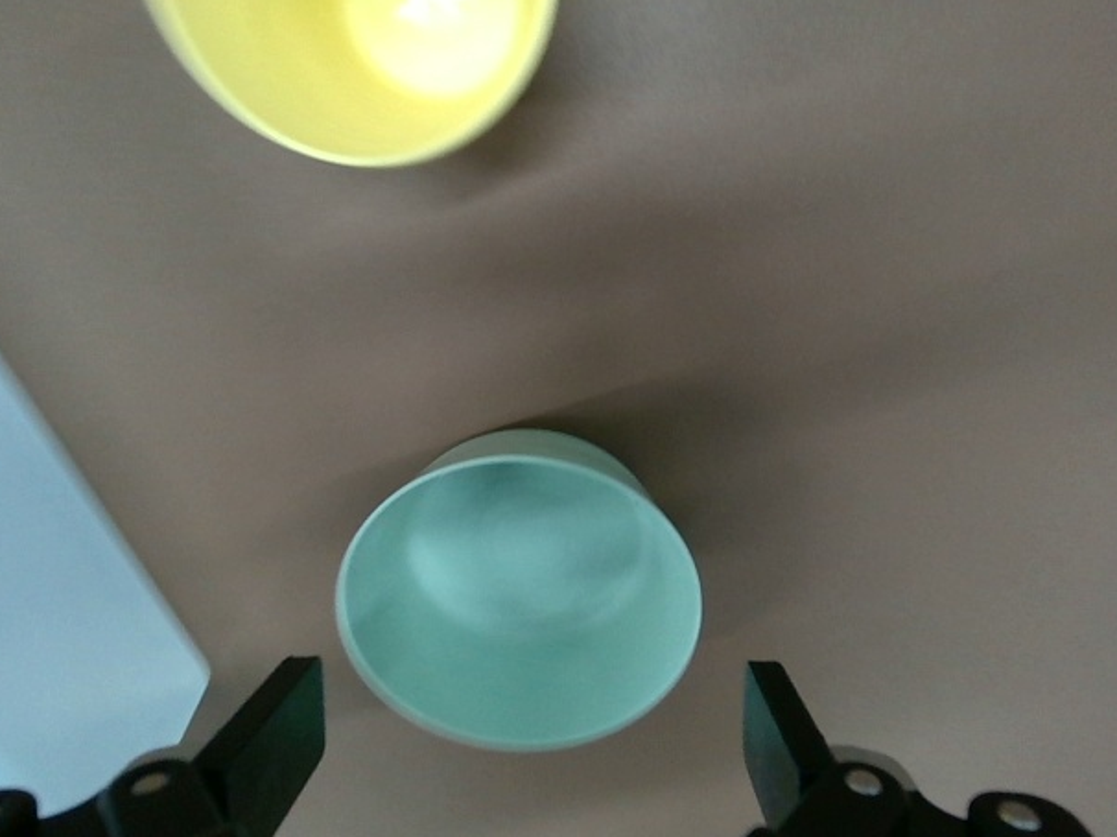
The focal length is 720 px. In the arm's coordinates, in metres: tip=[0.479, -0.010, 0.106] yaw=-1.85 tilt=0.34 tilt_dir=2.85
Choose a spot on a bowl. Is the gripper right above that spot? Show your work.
Bowl: at (518, 589)
Spot straight below the gripper: (555, 446)
Error right in the image ≈ -0.017 m
Error up in the image ≈ -0.064 m
Image right, in the arm's axes = (cos(yaw), sin(yaw)) = (cos(-1.85), sin(-1.85)) = (-0.276, -0.961)
Image up, in the arm's axes = (-sin(yaw), cos(yaw)) = (0.961, -0.276)
Move = error right · image right + error up · image up = -0.017 · (-0.276, -0.961) + (-0.064) · (0.961, -0.276) = (-0.057, 0.034) m
Goal = tip + move = (0.479, -0.010) + (-0.057, 0.034) = (0.422, 0.024) m
Length of the move = √((-0.057)² + 0.034²) = 0.066 m
Lined up (within 0.02 m)? 0.066 ≥ 0.02, so no
